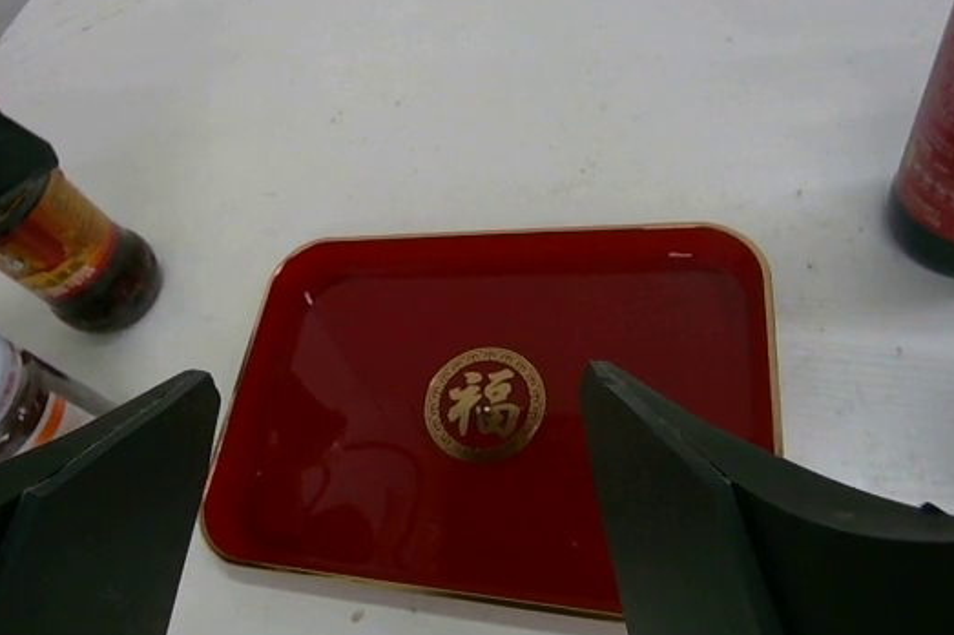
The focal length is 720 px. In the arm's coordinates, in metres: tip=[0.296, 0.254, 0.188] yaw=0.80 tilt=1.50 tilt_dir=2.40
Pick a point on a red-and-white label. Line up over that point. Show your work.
Red-and-white label: pixel (947, 181)
Going straight down, the gripper lands at: (549, 575)
Offset right in the image ≈ 0.166 m
Offset up in the image ≈ 0.107 m
Image right, in the arm's axes = (cos(yaw), sin(yaw)) = (cos(0.80), sin(0.80)) = (0.697, 0.717)
Image up, in the arm's axes = (-sin(yaw), cos(yaw)) = (-0.717, 0.697)
Move = offset right × image right + offset up × image up = 0.166 × (0.697, 0.717) + 0.107 × (-0.717, 0.697) = (0.039, 0.194) m
Target = tip + move = (0.296, 0.254) + (0.039, 0.194) = (0.335, 0.448) m
Distance to move = √(0.039² + 0.194²) = 0.198 m
Lined up before the move (within 0.02 m)? 0.198 ≥ 0.02, so no
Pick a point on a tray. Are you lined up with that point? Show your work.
Tray: pixel (404, 447)
Going straight down, the gripper lands at: (549, 575)
Offset right in the image ≈ -0.060 m
Offset up in the image ≈ 0.060 m
Image right, in the arm's axes = (cos(yaw), sin(yaw)) = (cos(0.80), sin(0.80)) = (0.697, 0.717)
Image up, in the arm's axes = (-sin(yaw), cos(yaw)) = (-0.717, 0.697)
Move = offset right × image right + offset up × image up = -0.060 × (0.697, 0.717) + 0.060 × (-0.717, 0.697) = (-0.085, -0.001) m
Target = tip + move = (0.296, 0.254) + (-0.085, -0.001) = (0.211, 0.253) m
Distance to move = √((-0.085)² + (-0.001)²) = 0.085 m
Lined up (within 0.02 m)? 0.085 ≥ 0.02, so no
